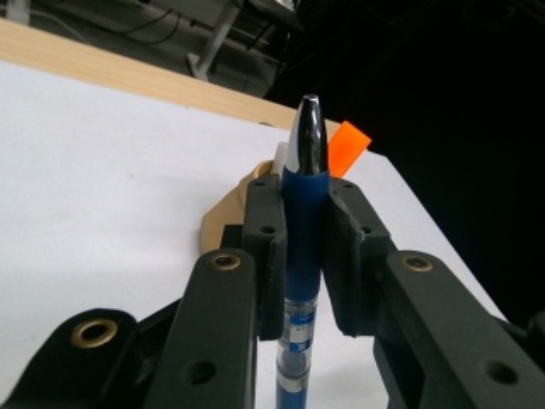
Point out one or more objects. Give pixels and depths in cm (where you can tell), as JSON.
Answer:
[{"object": "cup", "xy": [225, 218]}, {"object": "pen", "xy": [304, 222], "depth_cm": 10.0}, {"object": "orange marker", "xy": [348, 147], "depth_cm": 25.9}]

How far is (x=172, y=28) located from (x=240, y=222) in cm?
202.4

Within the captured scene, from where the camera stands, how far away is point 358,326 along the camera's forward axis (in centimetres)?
8.4

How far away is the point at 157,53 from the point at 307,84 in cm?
75.4

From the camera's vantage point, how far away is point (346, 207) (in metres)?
0.09

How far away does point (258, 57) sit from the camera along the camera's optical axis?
2420 millimetres

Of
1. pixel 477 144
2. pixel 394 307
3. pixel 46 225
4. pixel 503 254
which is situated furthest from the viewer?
pixel 477 144

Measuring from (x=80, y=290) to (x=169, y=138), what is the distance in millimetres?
175

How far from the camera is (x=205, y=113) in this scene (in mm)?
409

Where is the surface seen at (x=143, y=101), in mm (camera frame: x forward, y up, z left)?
(362, 101, 126)

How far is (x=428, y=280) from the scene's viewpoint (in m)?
0.07

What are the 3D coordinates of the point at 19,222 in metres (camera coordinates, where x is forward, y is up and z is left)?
(0.218, -0.011, 0.149)

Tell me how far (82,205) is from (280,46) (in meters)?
2.42

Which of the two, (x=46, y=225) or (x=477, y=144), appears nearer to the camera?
(x=46, y=225)

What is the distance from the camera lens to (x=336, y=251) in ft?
0.31

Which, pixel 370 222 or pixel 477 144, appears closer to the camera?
pixel 370 222

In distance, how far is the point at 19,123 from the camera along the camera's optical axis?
0.864ft

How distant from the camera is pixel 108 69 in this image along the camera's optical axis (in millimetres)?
398
